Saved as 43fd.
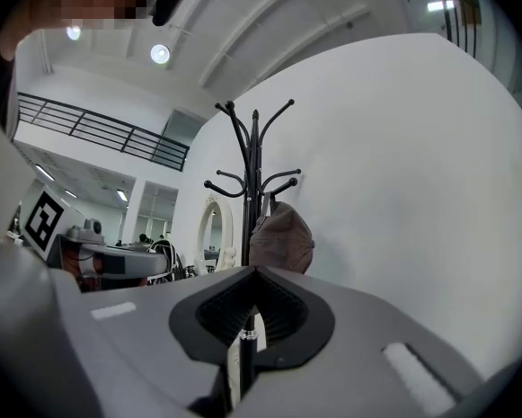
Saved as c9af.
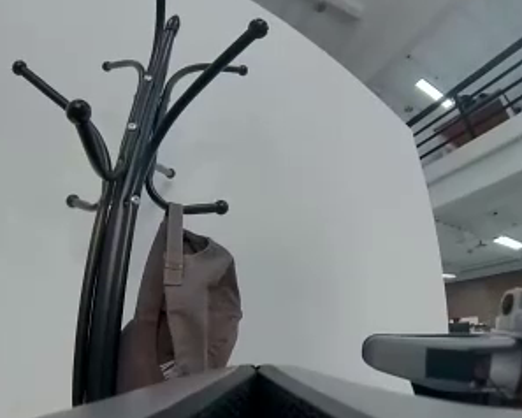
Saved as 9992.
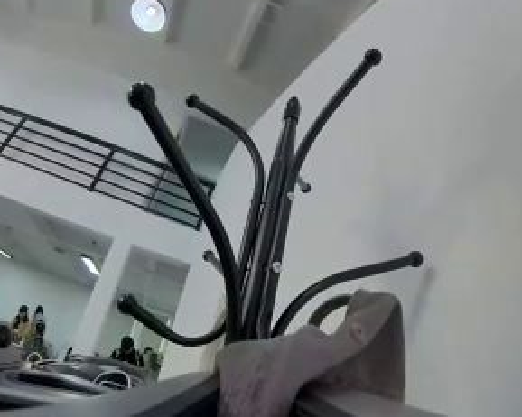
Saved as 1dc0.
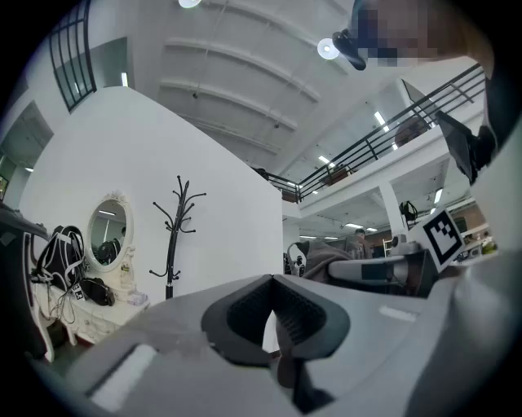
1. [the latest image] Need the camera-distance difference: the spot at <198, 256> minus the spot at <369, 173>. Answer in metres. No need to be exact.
-1.16
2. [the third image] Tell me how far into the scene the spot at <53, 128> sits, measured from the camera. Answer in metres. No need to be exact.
3.32
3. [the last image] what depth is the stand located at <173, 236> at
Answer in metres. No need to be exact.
0.73
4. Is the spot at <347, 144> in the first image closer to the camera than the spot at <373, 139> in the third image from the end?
Yes
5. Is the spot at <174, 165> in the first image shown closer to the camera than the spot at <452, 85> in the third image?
No
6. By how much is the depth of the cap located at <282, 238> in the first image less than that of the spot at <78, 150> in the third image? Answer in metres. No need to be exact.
3.09
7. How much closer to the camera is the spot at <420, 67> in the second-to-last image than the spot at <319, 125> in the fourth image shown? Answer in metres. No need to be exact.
2.99
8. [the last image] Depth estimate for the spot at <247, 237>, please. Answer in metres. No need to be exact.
1.23
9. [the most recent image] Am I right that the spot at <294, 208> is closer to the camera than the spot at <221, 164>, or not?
No
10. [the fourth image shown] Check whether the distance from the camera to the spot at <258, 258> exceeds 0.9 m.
Yes
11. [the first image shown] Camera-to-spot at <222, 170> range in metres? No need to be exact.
1.13
